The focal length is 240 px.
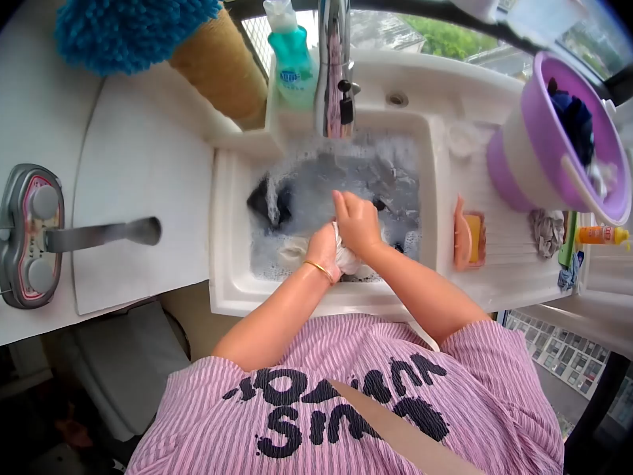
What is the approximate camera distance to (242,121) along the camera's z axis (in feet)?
1.580

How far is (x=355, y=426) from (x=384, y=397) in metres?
0.057

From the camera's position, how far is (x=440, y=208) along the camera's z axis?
0.486 m

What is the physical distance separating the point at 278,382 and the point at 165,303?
1.638 metres

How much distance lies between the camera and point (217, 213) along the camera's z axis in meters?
0.514

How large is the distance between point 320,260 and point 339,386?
0.674 ft

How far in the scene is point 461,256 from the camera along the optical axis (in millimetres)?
452

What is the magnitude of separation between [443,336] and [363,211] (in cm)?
25.5

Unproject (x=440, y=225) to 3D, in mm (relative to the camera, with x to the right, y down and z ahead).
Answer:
(272, -26, 484)

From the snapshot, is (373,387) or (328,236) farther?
(328,236)

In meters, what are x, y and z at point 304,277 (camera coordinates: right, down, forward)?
(-0.019, 0.064, 0.385)

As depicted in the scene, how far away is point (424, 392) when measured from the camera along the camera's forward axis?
0.644ft

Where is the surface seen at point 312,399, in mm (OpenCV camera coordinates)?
(-3, 166, 209)

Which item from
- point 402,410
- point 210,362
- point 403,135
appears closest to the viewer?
point 402,410

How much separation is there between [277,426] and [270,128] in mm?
496

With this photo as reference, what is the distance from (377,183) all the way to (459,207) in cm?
20.5

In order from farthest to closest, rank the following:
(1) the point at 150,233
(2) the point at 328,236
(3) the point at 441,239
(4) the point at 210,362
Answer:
(3) the point at 441,239, (2) the point at 328,236, (4) the point at 210,362, (1) the point at 150,233

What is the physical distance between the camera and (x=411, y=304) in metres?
0.360

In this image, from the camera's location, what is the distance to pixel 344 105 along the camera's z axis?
0.739 feet

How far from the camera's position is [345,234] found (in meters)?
0.431

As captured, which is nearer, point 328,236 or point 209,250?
point 328,236

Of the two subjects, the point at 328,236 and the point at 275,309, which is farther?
the point at 328,236

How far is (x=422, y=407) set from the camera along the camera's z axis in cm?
17.6
